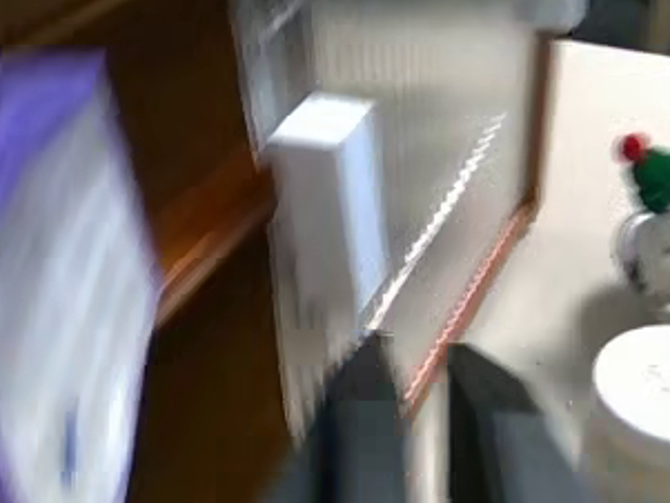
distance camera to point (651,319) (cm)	48
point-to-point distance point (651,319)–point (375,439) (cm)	43
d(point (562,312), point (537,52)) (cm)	15
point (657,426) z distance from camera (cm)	28
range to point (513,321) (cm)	50
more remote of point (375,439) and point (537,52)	point (537,52)
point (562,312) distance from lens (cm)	50
